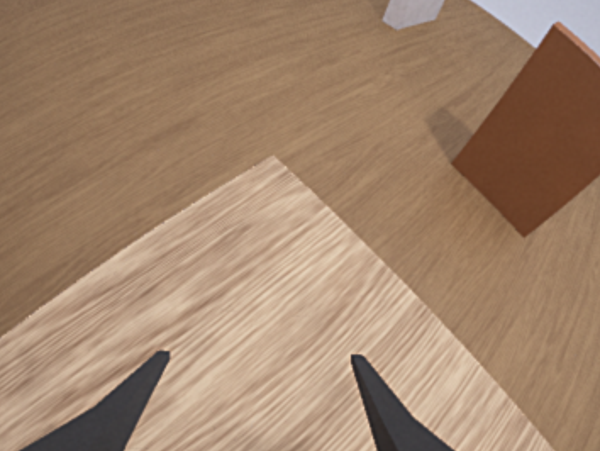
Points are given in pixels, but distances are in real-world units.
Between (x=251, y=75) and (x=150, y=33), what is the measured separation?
71.3 cm

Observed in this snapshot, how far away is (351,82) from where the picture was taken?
1.95 metres

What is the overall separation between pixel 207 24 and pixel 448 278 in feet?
6.28

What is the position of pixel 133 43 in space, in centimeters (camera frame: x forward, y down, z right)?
(178.9, -103.6, -91.2)

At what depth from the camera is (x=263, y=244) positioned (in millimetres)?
323

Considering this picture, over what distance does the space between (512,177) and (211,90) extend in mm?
1474

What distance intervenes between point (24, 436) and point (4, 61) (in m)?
2.32

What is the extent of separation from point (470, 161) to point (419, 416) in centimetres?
166.5

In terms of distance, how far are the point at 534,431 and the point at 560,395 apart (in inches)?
57.14

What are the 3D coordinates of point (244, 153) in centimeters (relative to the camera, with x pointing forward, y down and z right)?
(152.1, -29.9, -22.5)

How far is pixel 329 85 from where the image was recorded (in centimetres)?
189.1

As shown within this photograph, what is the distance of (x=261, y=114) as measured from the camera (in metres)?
1.66

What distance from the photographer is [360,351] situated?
292mm

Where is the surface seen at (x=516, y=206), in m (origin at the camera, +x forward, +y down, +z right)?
(1.613, -0.106, 1.046)

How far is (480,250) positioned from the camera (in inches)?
61.02

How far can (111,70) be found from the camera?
1.64 meters

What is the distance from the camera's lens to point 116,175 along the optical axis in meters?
1.33

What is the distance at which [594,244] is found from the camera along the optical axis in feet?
5.98
